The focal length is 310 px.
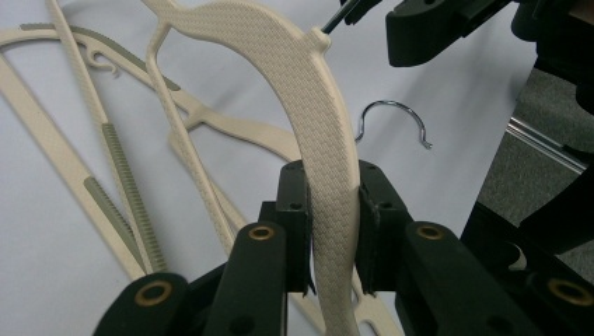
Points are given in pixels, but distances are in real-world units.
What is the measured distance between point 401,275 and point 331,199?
0.027 m

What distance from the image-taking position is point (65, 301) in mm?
141

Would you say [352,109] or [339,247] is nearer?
[339,247]

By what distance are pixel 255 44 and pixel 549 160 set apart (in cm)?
123.5

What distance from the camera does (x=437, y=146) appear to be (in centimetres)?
21.3

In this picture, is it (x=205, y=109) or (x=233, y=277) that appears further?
(x=205, y=109)

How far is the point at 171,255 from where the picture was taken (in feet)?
0.515

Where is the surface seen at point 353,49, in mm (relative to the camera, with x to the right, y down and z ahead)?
(46, -97, 248)

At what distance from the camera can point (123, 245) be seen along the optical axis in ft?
0.506

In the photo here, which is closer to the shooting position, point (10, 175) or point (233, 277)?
point (233, 277)

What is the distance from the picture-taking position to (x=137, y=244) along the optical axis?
6.17 inches

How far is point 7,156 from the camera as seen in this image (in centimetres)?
16.9

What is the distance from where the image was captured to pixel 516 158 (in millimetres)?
981

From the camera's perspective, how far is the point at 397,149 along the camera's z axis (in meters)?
0.207

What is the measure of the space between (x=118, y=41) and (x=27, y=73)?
6.0 cm

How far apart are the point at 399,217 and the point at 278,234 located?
0.030 m

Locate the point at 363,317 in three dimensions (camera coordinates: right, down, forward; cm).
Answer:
(3.4, 7.5, 15.3)
